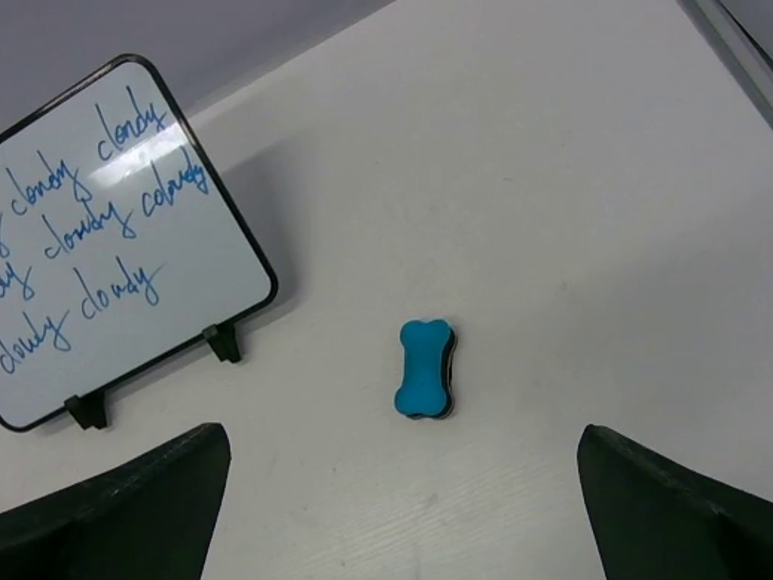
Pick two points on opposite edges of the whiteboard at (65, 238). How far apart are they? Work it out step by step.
Physical span ~ 21.0 cm
Edge pixels: (4, 133), (141, 369)
Span in the image = sqrt((141 - 4)**2 + (369 - 133)**2) = 273 px
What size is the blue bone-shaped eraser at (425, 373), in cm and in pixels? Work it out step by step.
Physical span ~ 7.0 cm
Edge pixels: (423, 417), (428, 322)
Span in the image = sqrt((428 - 423)**2 + (417 - 322)**2) = 95 px
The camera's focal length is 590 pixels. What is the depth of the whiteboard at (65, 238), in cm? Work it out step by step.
Distance from the camera = focal length * physical span / span in the image = 590 * 21.0 / 273 = 45.4 cm
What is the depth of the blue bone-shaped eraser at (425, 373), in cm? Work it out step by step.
Distance from the camera = focal length * physical span / span in the image = 590 * 7.0 / 95 = 43.5 cm
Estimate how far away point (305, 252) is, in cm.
51.1
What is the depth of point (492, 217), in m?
0.461
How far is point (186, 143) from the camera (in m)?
0.443
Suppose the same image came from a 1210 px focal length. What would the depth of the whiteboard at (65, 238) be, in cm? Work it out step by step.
Distance from the camera = focal length * physical span / span in the image = 1210 * 21.0 / 273 = 93.1 cm
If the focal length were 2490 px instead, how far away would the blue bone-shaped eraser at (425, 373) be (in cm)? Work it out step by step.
Distance from the camera = focal length * physical span / span in the image = 2490 * 7.0 / 95 = 183.5 cm
